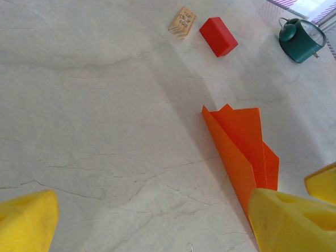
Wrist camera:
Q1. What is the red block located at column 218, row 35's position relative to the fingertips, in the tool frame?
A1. That's 109 mm to the right, 33 mm up and 316 mm forward.

